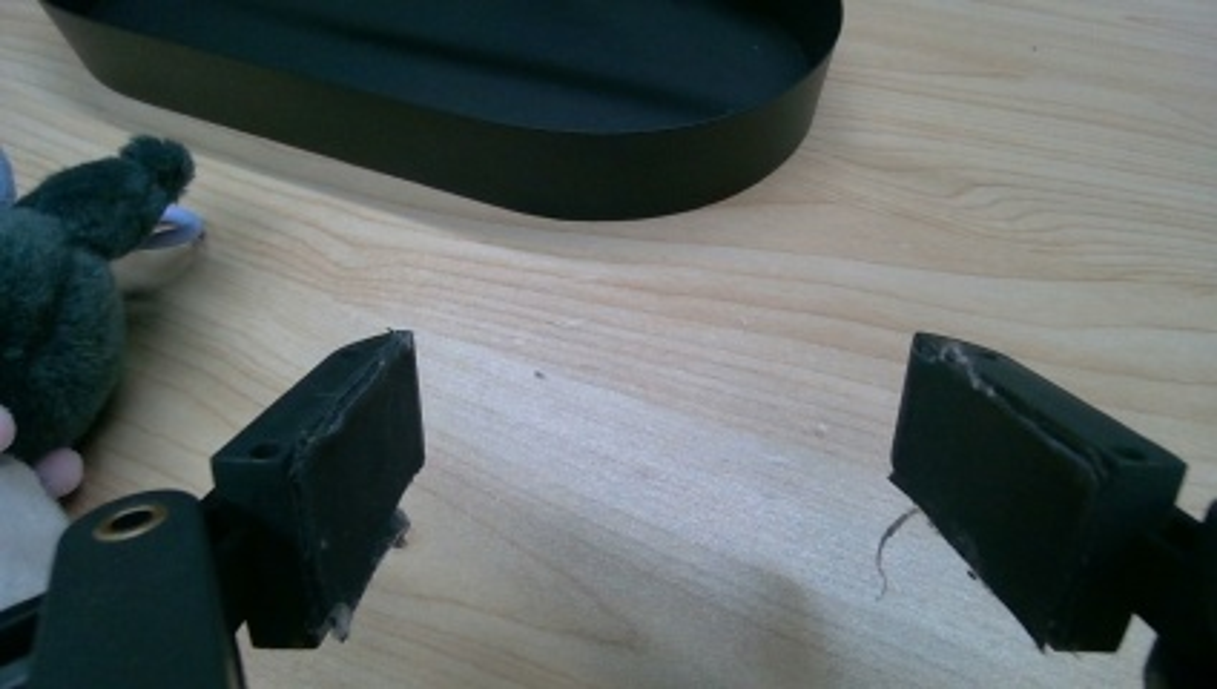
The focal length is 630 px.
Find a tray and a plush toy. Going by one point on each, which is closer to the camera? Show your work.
Tray: pixel (434, 147), depth ≈ 17.6 cm
Plush toy: pixel (58, 288), depth ≈ 11.9 cm
Compare the depths: 11.9 < 17.6
Answer: plush toy
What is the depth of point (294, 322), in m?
0.160
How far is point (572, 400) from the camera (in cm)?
14.6
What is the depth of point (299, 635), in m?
0.067
